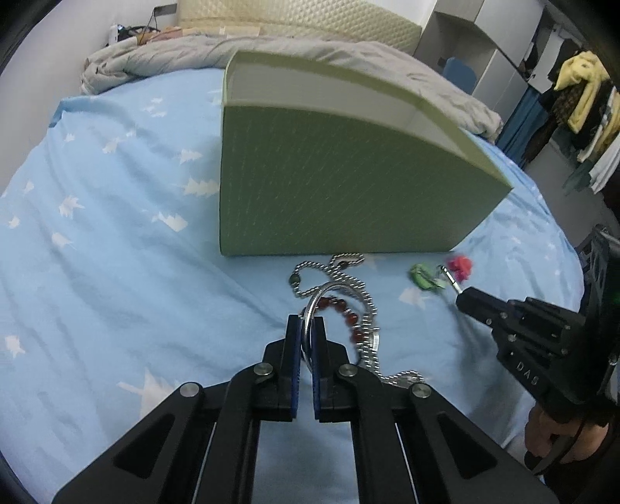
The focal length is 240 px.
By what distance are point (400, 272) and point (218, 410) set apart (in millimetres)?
176

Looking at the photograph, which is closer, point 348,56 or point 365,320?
point 365,320

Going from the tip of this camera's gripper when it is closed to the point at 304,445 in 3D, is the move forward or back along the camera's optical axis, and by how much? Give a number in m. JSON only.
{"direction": "back", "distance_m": 0.023}

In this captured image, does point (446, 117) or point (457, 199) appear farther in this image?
point (446, 117)

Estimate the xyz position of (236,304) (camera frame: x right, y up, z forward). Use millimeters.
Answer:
(-44, -28, 149)

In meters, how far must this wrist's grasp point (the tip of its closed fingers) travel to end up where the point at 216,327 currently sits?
0.055

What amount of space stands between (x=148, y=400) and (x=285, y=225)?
13.7cm

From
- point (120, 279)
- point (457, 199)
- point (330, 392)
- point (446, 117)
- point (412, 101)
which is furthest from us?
point (412, 101)

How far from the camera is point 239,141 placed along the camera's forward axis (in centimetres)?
9.2

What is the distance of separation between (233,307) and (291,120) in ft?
0.373

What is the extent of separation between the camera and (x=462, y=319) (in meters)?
0.182

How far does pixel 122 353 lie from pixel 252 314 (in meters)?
0.091

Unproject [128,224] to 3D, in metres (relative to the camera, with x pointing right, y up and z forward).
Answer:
(-0.147, 0.030, 0.158)

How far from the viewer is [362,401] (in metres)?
0.063

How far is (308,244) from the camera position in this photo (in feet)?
0.561

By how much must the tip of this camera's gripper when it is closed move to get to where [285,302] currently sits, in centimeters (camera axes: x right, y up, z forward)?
(-1.3, 0.7, 2.8)

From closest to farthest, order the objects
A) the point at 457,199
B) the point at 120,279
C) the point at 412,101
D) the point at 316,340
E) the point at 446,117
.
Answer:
the point at 316,340, the point at 120,279, the point at 457,199, the point at 446,117, the point at 412,101

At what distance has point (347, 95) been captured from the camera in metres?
0.231

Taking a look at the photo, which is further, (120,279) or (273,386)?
(120,279)

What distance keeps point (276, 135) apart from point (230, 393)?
102mm

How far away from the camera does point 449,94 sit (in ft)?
2.312

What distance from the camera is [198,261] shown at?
0.157 metres

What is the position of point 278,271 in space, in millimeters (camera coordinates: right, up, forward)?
(-18, -8, 169)

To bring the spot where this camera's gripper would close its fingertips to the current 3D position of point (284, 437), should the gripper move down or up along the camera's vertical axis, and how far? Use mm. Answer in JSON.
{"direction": "down", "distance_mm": 65}

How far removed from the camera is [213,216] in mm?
183

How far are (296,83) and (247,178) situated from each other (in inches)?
7.17

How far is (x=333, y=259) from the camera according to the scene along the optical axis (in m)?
0.185
